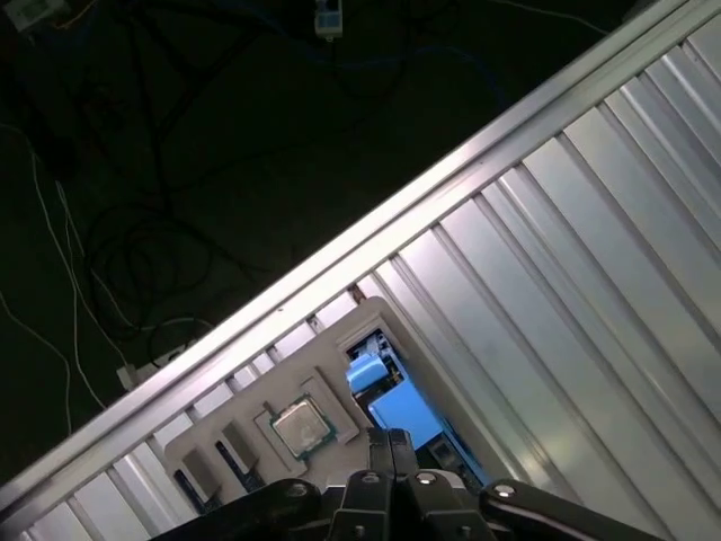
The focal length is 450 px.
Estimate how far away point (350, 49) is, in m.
1.182
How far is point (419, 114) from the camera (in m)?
1.177
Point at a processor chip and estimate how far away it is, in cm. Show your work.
Position in the image: (301, 427)
Edge pixels: (287, 408), (316, 447)
Span in the image = √((316 − 287)² + (447 − 408)²) = 49 px
Actual span ≈ 3.5 cm
Distance from the camera = focal length × actual span ÷ span in the image = 450 × 3.5 ÷ 49 = 32.1 cm
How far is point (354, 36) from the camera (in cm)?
118.2
